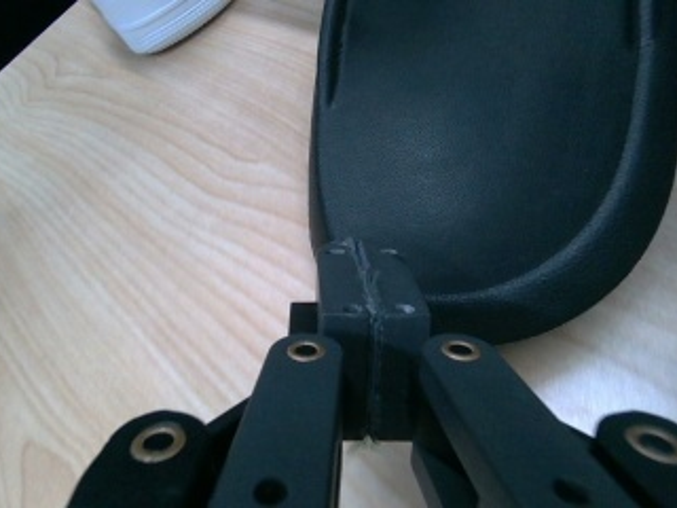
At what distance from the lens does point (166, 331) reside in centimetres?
15.4

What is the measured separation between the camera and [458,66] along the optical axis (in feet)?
0.393

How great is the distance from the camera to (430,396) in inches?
2.73

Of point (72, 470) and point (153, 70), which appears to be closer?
point (72, 470)

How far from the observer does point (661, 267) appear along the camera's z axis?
11.0 centimetres

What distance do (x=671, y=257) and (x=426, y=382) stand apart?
0.078 metres

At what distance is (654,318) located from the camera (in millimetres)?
105

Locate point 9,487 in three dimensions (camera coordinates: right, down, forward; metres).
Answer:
(-0.108, 0.077, 0.145)

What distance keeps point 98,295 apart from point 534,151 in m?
0.161

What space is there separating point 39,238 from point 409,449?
0.198 meters

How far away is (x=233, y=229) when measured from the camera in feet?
0.548

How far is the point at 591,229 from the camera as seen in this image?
3.41 inches

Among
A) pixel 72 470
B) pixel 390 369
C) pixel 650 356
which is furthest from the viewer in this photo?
pixel 72 470

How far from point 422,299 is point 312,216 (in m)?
0.057

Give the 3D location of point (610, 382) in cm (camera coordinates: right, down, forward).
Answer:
(5.9, 2.8, 10.2)

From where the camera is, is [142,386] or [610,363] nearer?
[610,363]

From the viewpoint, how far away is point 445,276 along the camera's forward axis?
96 mm

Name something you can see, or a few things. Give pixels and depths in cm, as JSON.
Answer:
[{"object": "black slipper", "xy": [496, 138], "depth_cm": 10.4}]
